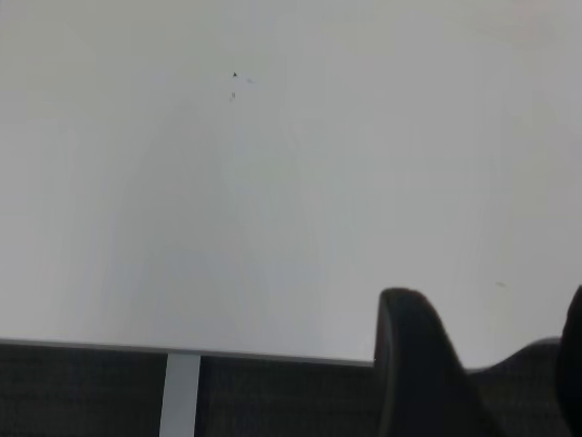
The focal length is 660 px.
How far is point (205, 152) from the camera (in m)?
0.529
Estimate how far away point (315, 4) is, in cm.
59.4
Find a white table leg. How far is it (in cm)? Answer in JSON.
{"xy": [181, 387], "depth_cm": 116.6}
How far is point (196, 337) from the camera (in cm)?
46.5
